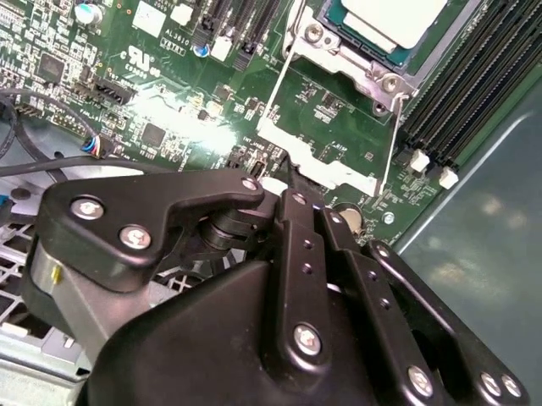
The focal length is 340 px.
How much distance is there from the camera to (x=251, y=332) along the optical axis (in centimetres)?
6.8

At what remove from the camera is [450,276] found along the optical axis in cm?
18.5

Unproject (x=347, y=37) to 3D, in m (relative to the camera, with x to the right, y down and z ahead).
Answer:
(0.037, -0.078, 0.159)

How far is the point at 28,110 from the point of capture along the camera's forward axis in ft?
0.59

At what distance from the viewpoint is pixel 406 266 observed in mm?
118

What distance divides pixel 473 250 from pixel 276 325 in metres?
0.15

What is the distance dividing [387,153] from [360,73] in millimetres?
49

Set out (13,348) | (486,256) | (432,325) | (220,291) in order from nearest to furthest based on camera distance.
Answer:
(220,291)
(432,325)
(13,348)
(486,256)

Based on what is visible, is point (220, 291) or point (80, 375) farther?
point (80, 375)

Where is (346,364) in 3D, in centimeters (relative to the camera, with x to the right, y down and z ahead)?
(1.6, 3.4, 7.1)

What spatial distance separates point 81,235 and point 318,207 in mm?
86

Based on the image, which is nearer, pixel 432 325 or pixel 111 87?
pixel 432 325

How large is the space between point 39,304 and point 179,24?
0.14 meters

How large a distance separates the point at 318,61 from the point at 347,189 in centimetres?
7.5

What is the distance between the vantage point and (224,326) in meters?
0.07

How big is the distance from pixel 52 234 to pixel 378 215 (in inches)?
7.12

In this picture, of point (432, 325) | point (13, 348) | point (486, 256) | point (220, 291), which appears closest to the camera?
point (220, 291)

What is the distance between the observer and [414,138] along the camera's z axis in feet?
0.58

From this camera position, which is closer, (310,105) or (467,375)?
(467,375)

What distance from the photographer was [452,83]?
0.563ft

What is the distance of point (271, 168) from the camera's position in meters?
0.20

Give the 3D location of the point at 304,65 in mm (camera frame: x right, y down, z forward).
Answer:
(18, -69, 169)

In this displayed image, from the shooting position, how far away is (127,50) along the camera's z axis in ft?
0.54
